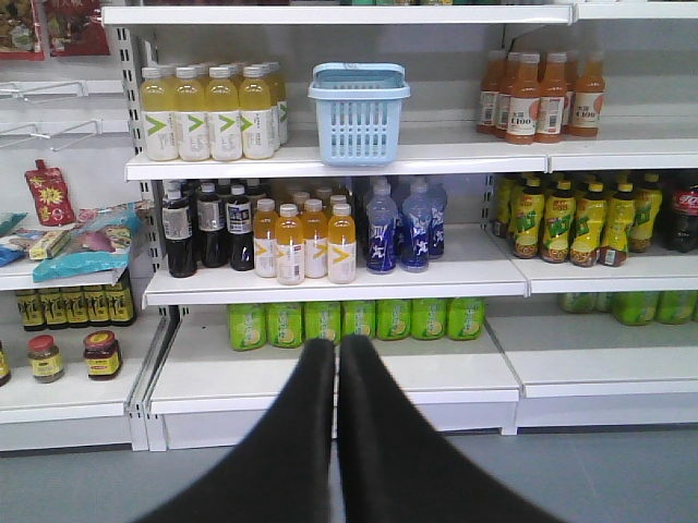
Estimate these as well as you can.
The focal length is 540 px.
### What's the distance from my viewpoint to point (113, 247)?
1.22 metres

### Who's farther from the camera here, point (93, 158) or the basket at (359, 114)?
point (93, 158)

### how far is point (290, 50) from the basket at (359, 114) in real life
0.45 metres

